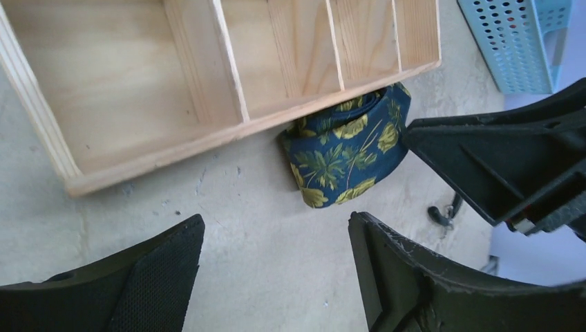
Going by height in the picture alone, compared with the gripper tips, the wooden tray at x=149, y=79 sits higher.
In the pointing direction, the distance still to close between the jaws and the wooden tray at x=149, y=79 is 67 millimetres.
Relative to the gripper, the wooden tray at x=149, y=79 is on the left.
